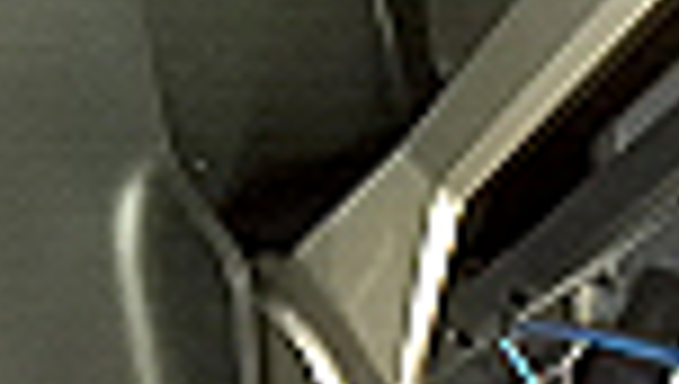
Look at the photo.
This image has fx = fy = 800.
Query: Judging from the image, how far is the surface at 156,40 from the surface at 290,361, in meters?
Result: 0.169 meters
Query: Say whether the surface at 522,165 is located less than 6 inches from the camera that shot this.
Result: no
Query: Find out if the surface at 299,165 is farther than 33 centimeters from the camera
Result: yes
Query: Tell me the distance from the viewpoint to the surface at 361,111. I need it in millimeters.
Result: 477 millimeters
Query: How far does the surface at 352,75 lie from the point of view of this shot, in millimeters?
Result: 472 millimeters
